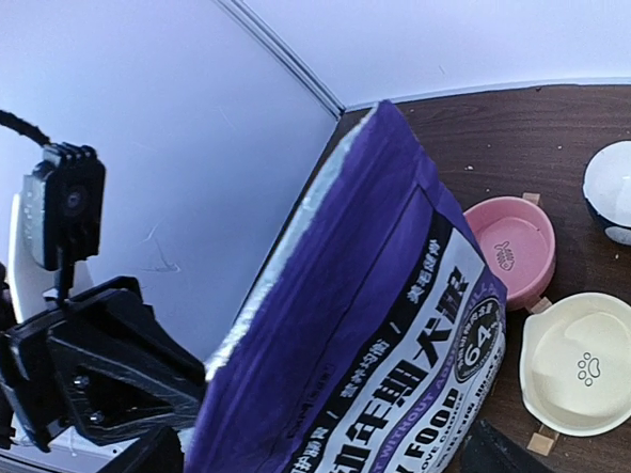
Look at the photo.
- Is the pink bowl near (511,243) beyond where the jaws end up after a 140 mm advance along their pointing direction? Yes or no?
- Yes.
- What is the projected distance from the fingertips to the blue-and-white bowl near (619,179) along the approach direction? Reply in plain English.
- Roughly 244 mm ahead of the tips.
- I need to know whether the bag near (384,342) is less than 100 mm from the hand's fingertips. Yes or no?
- Yes.
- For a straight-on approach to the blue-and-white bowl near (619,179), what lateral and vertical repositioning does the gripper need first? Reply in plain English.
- Move 337 mm to the right and 43 mm up.
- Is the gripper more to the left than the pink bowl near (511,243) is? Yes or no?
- Yes.
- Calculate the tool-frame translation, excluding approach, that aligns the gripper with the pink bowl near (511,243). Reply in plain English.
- In the gripper's frame, pointing the fingers straight at the pink bowl near (511,243) calls for a shift of 219 mm to the right and 50 mm down.
